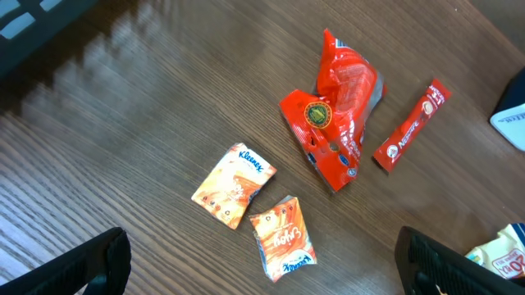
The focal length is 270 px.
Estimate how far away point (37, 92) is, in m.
0.249
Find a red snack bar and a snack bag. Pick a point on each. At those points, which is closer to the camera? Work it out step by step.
Red snack bar: at (389, 152), depth ≈ 32.3 cm
Snack bag: at (241, 173), depth ≈ 25.6 cm
Depths: 25.6 < 32.3
Answer: snack bag
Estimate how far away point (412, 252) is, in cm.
8.4
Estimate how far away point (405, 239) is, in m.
0.088
